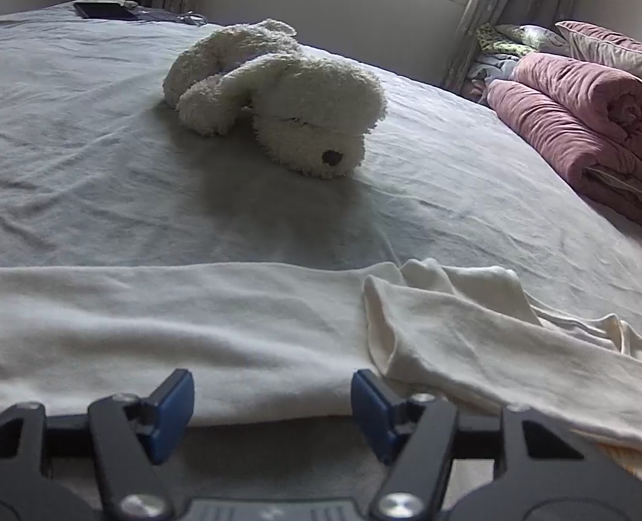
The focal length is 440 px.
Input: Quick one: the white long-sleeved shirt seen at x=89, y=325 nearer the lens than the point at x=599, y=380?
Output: Yep.
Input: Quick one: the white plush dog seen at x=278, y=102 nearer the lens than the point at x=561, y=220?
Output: Yep.
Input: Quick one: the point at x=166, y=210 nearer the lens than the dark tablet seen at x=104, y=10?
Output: Yep.
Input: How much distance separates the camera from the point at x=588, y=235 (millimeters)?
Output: I'd estimate 555 millimeters.
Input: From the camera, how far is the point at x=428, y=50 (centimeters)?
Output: Its depth is about 212.2 centimeters.
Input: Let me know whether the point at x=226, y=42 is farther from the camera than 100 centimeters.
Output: Nope.
